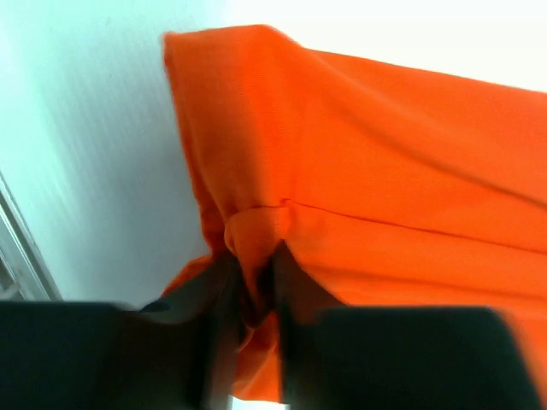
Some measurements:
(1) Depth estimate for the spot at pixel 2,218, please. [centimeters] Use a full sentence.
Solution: From where the picture was taken, the spot at pixel 2,218 is about 14.2 centimeters away.
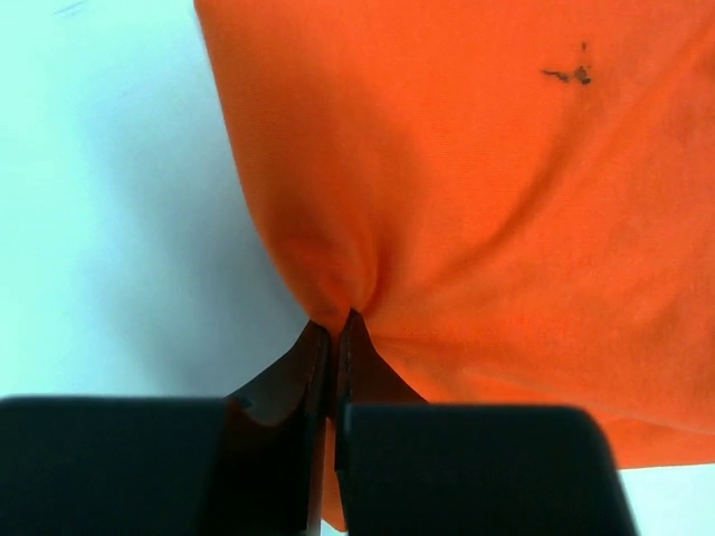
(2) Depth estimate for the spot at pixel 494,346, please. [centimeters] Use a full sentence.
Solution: From where the picture was taken, the spot at pixel 494,346 is about 14.8 centimeters away.
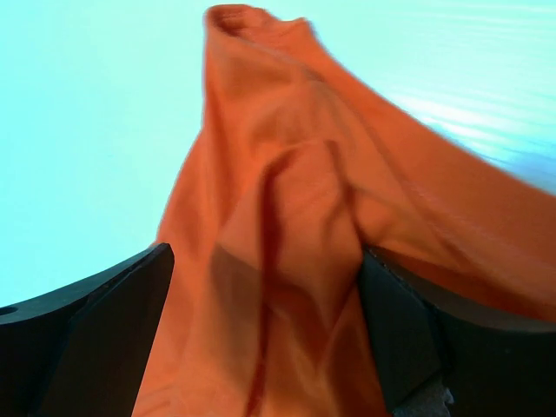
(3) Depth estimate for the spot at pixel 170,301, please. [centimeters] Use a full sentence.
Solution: From where the picture was taken, the spot at pixel 170,301 is about 18.3 centimeters away.
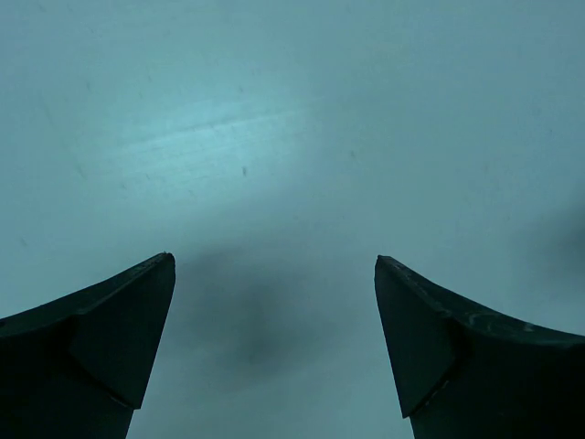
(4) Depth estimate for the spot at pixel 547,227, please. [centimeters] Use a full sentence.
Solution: From where the picture was taken, the spot at pixel 547,227 is about 34.0 centimeters away.
